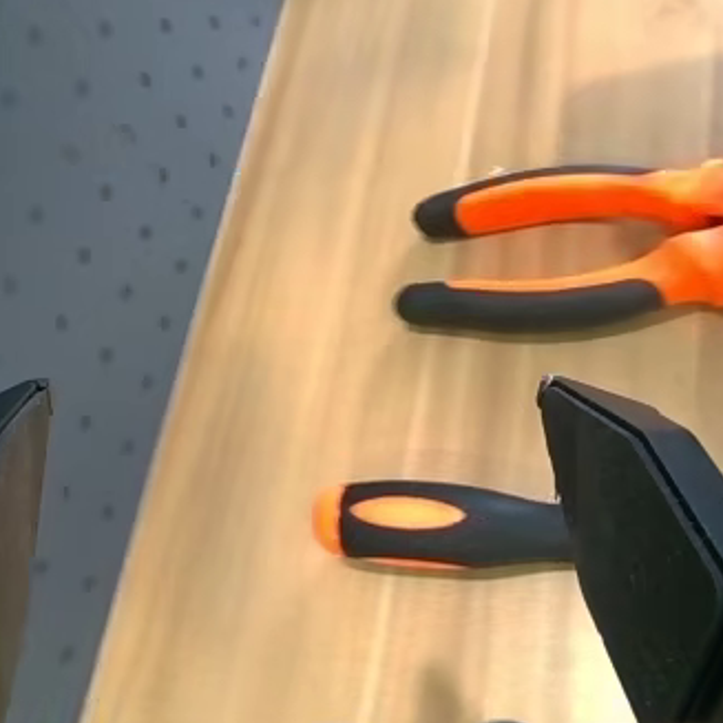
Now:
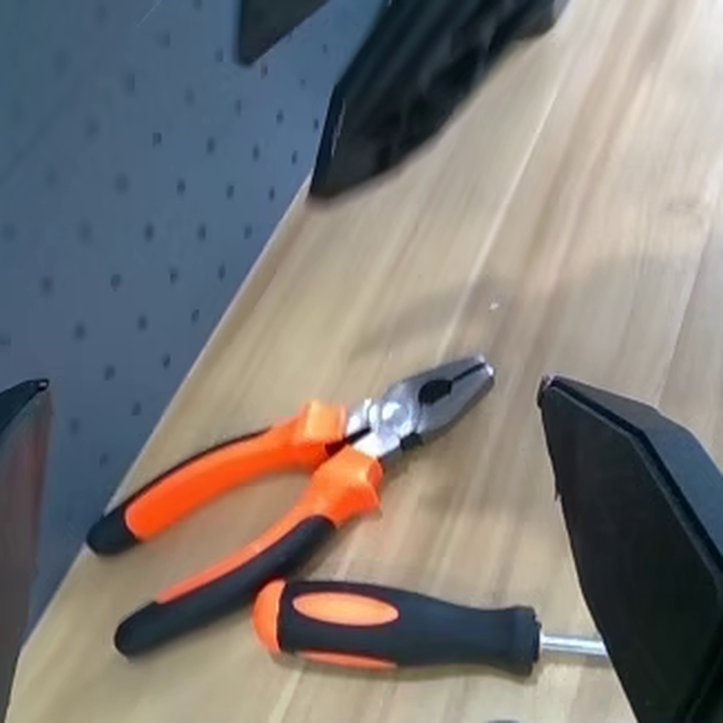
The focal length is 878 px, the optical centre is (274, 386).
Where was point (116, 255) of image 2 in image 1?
[71, 229]
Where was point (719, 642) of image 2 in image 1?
on the gripper
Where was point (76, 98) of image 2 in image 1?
out of view
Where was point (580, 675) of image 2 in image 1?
hidden
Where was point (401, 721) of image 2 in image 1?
[504, 652]
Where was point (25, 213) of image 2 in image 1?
out of view
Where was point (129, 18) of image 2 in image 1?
out of view
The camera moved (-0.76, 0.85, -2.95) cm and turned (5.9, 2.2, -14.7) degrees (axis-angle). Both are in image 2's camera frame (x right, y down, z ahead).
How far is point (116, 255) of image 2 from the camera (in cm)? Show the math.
Same point in image 1: (71, 229)
Lens distortion: small
Corrected for the turn = (71, 229) rotated by (-5.9, -2.2, 14.7) degrees = (74, 269)
Disparity in x = 74 - 116 = -42 px
Pixels from centre = 74 - 274 = -200 px
Depth = (focal length × move right - pixels from centre × move ahead) / disparity = (878 × (-0.76) - (-200) × (-2.95)) / (-42) = (-667.28 - 590) / (-42) = -1257.28 / (-42) = 29.9 cm
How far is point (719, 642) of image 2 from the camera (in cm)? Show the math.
Same point in image 1: it moves with the camera, so can't triangulate
Depth by eye ≈ 8.5 cm
